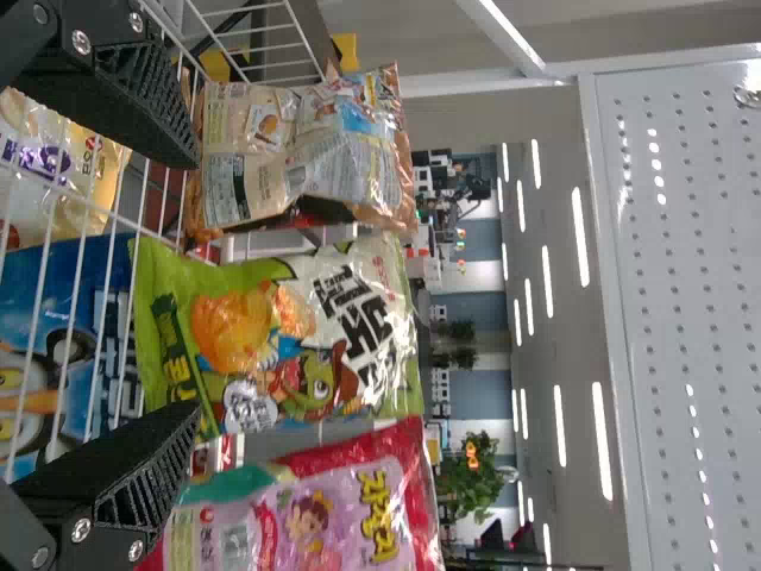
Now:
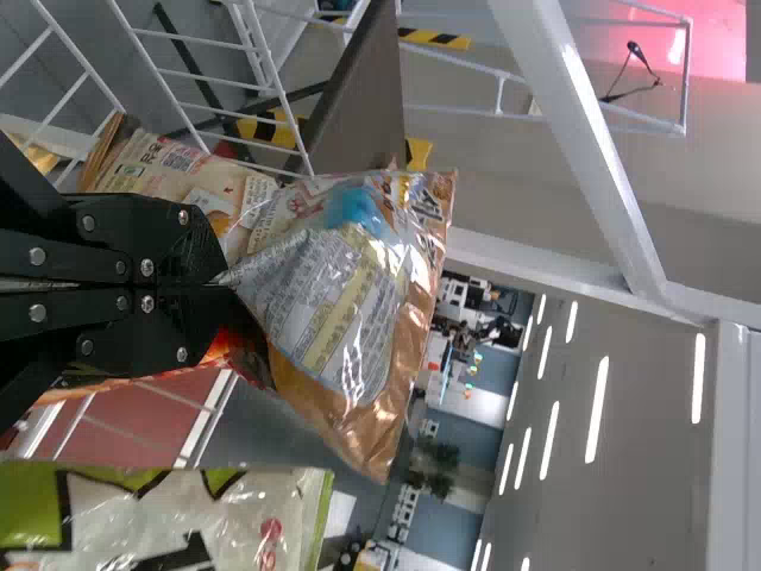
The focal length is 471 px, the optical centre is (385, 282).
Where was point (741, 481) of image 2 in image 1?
[602, 153]
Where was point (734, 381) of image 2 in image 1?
[591, 106]
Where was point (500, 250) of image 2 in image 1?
[445, 79]
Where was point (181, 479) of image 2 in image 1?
[324, 248]
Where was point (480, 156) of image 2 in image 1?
[405, 34]
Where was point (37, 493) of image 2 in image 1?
[267, 262]
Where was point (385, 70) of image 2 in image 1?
out of view
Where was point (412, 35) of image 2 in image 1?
out of view
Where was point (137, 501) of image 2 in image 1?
[310, 258]
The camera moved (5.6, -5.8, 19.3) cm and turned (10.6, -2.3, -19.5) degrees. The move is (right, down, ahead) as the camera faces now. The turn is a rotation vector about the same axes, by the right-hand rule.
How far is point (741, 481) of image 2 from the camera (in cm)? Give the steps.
Same point in image 1: (602, 153)
Lens distortion: small
Without the rotation = (602, 153) rotated by (-10.6, 2.3, 19.5) degrees = (637, 322)
Parallax in y = 322 - 481 = -159 px
Pixels from centre = 322 - 282 = 40 px
Depth = (focal length * move down - pixels from centre * move ahead) / parallax = (471 * (-5.8) - 40 * 19.3) / (-159) = (-2731.8 - 772) / (-159) = -3503.8 / (-159) = 22.0 cm
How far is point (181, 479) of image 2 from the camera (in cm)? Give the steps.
Same point in image 1: (324, 248)
Lens distortion: small
Without the rotation = (324, 248) rotated by (-10.6, 2.3, 19.5) degrees = (343, 318)
Parallax in x = 343 - 181 = 162 px
Pixels from centre = 343 - 385 = -42 px
Depth = (focal length * move right - pixels from centre * move ahead) / parallax = (471 * 5.6 - (-42) * 19.3) / 162 = (2637.6 - (-810.6)) / 162 = 3448.2 / 162 = 21.3 cm
